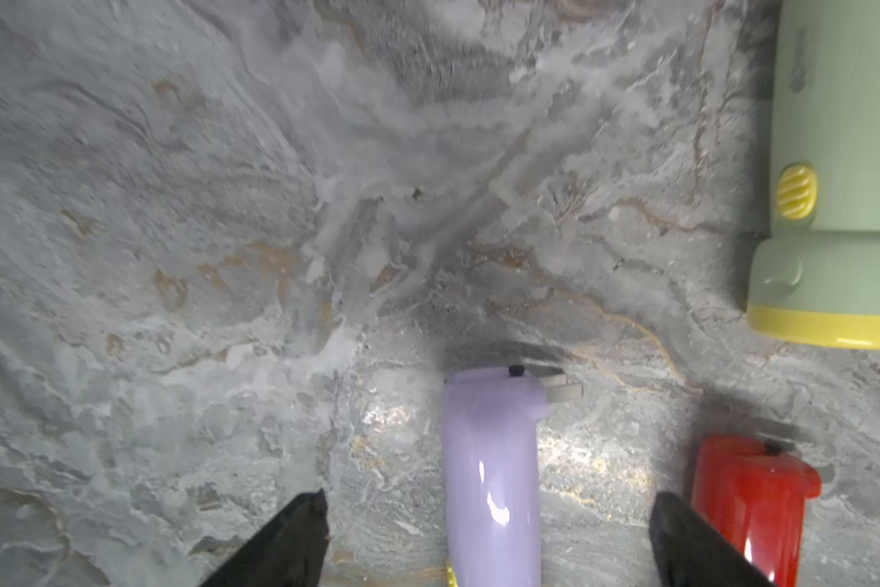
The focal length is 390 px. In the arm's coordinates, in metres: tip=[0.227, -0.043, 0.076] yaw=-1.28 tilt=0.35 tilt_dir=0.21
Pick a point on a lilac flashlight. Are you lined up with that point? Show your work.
Lilac flashlight: pixel (491, 509)
Going straight down, the gripper lands at: (485, 440)
Gap right in the image ≈ 0.002 m
Gap up in the image ≈ -0.024 m
Image right, in the arm's axes = (cos(yaw), sin(yaw)) = (cos(-1.28), sin(-1.28)) = (0.287, -0.958)
Image up, in the arm's axes = (-sin(yaw), cos(yaw)) = (0.958, 0.287)
Move = gap right × image right + gap up × image up = 0.002 × (0.287, -0.958) + (-0.024) × (0.958, 0.287) = (-0.022, -0.009) m
Goal = tip + move = (0.227, -0.043) + (-0.022, -0.009) = (0.205, -0.052) m
Distance to move = √((-0.022)² + (-0.009)²) = 0.024 m
Lined up (within 0.02 m)? 0.024 ≥ 0.02, so no
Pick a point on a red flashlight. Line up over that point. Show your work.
Red flashlight: pixel (752, 497)
Going straight down, the gripper lands at: (485, 440)
Gap right in the image ≈ 0.098 m
Gap up in the image ≈ -0.024 m
Image right, in the arm's axes = (cos(yaw), sin(yaw)) = (cos(-1.28), sin(-1.28)) = (0.287, -0.958)
Image up, in the arm's axes = (-sin(yaw), cos(yaw)) = (0.958, 0.287)
Move = gap right × image right + gap up × image up = 0.098 × (0.287, -0.958) + (-0.024) × (0.958, 0.287) = (0.005, -0.101) m
Goal = tip + move = (0.227, -0.043) + (0.005, -0.101) = (0.232, -0.144) m
Distance to move = √(0.005² + (-0.101)²) = 0.101 m
Already lined up (within 0.02 m)? 0.101 ≥ 0.02, so no
